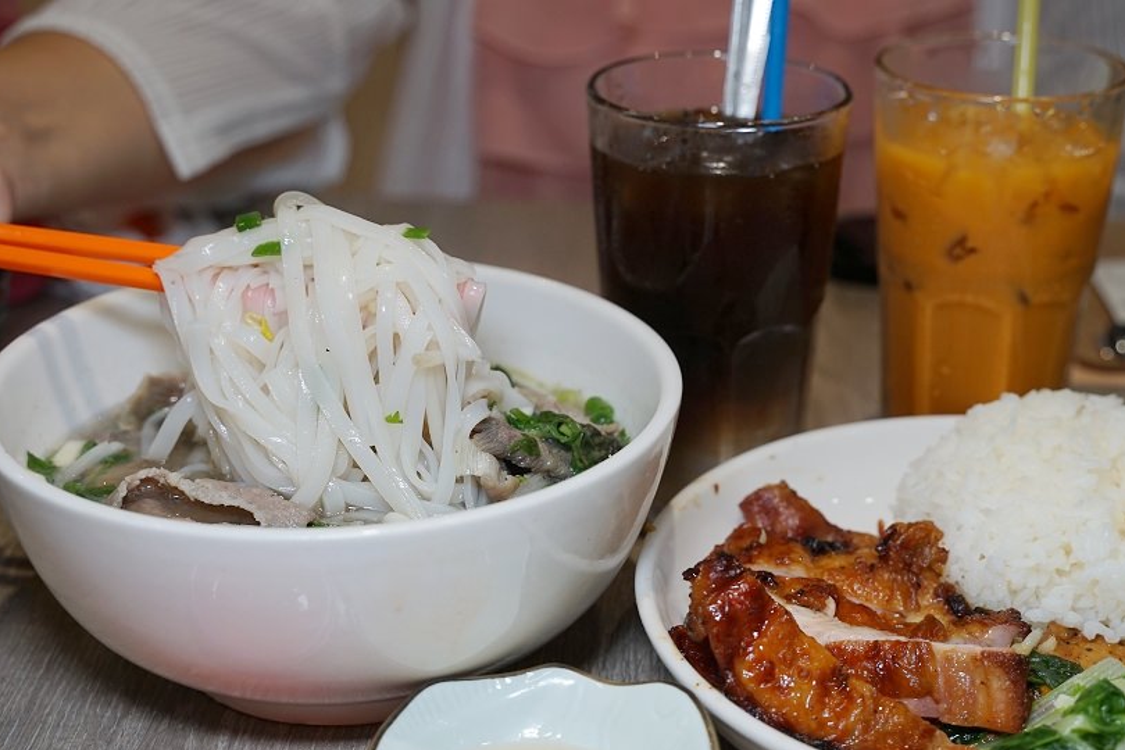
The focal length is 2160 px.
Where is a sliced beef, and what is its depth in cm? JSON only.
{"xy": [206, 500], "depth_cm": 63.7}
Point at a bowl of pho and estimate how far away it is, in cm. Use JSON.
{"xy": [329, 459], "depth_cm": 65.8}
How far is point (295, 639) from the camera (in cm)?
60.8
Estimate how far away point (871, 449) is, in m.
0.79
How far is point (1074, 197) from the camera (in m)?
0.81
